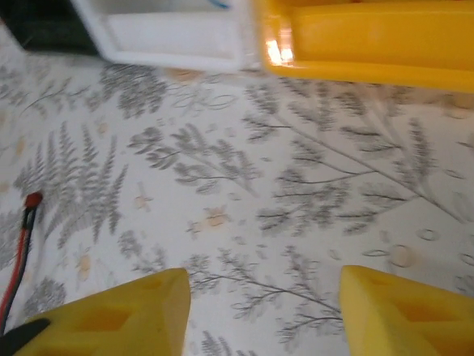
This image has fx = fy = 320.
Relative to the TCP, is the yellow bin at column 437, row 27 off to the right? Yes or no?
yes

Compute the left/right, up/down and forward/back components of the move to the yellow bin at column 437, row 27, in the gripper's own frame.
54 millimeters to the right, then 68 millimeters up, then 35 millimeters forward

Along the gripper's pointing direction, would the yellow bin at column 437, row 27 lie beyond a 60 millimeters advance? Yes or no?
no

